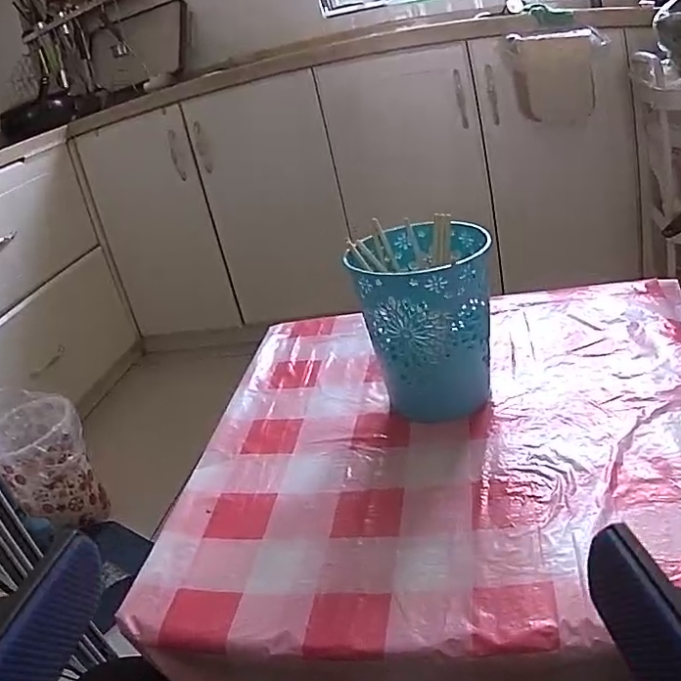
The width across the blue cup works out to 4.2 inches.
The length of the blue cup is about 7.7 inches.
Between the tabletop and the chopsticks, the one closer to the camera is the tabletop.
Measured from the camera, the blue cup is 19.9 inches away.
